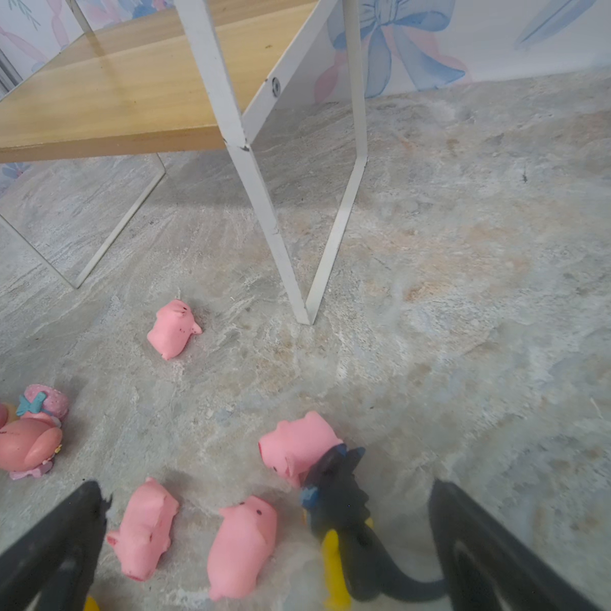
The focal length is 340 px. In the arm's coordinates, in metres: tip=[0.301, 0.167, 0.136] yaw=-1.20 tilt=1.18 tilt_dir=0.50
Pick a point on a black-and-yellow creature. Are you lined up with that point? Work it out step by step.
Black-and-yellow creature: at (338, 513)
Spot straight below the gripper: (327, 546)
Offset right in the image ≈ 0.007 m
Offset up in the image ≈ 0.012 m
Image right, in the arm's axes = (cos(yaw), sin(yaw)) = (cos(-1.20), sin(-1.20)) = (0.362, -0.932)
Image up, in the arm's axes = (-sin(yaw), cos(yaw)) = (0.932, 0.362)
Move = offset right × image right + offset up × image up = 0.007 × (0.362, -0.932) + 0.012 × (0.932, 0.362) = (0.014, -0.002) m
Target = tip + move = (0.301, 0.167) + (0.014, -0.002) = (0.315, 0.165) m
Distance to move = √(0.014² + (-0.002)²) = 0.014 m
Lined up (within 0.02 m)? 0.014 < 0.02, so yes
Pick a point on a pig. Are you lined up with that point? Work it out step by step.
Pig: at (143, 528)
Spot straight below the gripper: (327, 546)
Offset right in the image ≈ -0.108 m
Offset up in the image ≈ 0.011 m
Image right, in the arm's axes = (cos(yaw), sin(yaw)) = (cos(-1.20), sin(-1.20)) = (0.362, -0.932)
Image up, in the arm's axes = (-sin(yaw), cos(yaw)) = (0.932, 0.362)
Move = offset right × image right + offset up × image up = -0.108 × (0.362, -0.932) + 0.011 × (0.932, 0.362) = (-0.029, 0.105) m
Target = tip + move = (0.301, 0.167) + (-0.029, 0.105) = (0.272, 0.272) m
Distance to move = √((-0.029)² + 0.105²) = 0.109 m
Lined up (within 0.02 m)? 0.109 ≥ 0.02, so no
